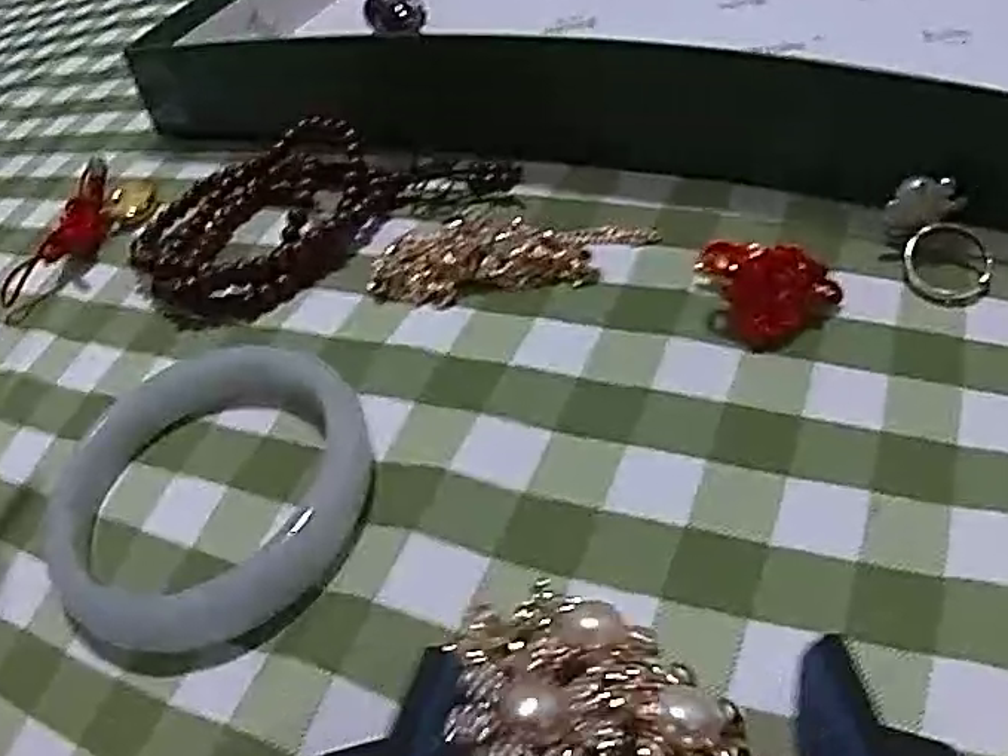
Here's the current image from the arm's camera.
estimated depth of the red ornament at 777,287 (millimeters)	172
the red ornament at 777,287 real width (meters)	0.020
